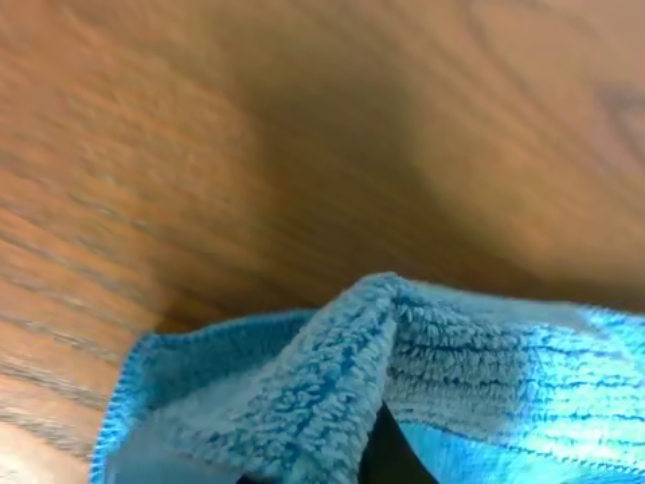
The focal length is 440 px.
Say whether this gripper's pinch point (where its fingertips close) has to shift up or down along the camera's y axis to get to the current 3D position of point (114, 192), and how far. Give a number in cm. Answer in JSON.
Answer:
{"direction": "up", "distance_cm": 5.0}

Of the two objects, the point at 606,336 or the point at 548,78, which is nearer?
the point at 606,336

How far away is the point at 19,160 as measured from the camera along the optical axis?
13.5cm

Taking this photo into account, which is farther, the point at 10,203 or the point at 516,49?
the point at 516,49

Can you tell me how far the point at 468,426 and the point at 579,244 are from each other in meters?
0.124

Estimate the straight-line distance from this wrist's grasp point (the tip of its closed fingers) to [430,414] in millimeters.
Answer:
63

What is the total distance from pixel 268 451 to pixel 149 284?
0.318 feet

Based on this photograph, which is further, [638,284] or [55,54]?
[638,284]

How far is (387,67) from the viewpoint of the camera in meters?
0.192

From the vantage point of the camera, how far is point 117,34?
15.2cm

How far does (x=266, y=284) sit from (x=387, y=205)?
6.1cm

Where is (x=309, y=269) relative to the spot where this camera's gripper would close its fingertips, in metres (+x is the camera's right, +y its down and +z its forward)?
(-0.007, -0.024, 0.069)

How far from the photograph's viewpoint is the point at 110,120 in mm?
147

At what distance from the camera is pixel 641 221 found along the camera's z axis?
24.2 centimetres

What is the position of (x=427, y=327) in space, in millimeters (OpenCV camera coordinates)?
(33, 26, 134)

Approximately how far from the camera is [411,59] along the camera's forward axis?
19.8cm

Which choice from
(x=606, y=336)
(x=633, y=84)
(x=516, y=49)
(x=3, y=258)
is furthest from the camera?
(x=633, y=84)

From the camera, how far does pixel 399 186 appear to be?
185mm

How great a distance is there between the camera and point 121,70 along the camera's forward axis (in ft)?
0.493

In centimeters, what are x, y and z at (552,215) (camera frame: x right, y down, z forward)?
(11.7, -1.3, 21.6)

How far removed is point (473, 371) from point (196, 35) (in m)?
0.155

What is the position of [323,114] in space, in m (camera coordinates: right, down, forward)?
(0.000, -0.051, 0.177)

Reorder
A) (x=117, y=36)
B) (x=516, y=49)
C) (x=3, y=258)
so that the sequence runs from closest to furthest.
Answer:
(x=3, y=258), (x=117, y=36), (x=516, y=49)

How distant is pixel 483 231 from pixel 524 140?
0.190 ft

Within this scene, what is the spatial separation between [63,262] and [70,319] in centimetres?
1.7

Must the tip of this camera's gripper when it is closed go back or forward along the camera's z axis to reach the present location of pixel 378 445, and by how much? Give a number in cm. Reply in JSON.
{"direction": "back", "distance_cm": 3.2}

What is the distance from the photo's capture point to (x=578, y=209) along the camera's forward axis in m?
0.224
